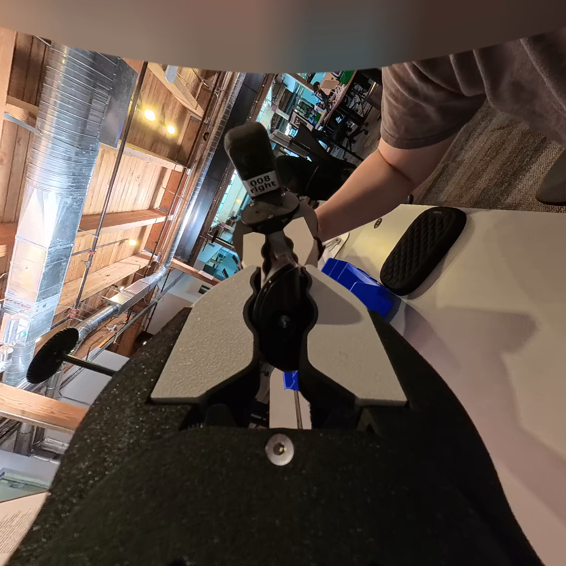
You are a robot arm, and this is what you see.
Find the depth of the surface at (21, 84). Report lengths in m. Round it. 2.2 m.
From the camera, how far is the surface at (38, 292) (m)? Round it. 2.3 m.
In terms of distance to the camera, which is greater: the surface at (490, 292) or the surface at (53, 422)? The surface at (53, 422).
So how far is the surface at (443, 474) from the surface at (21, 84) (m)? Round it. 3.7 m.
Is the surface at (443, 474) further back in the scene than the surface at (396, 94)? No.
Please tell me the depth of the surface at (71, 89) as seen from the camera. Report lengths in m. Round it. 1.8 m.
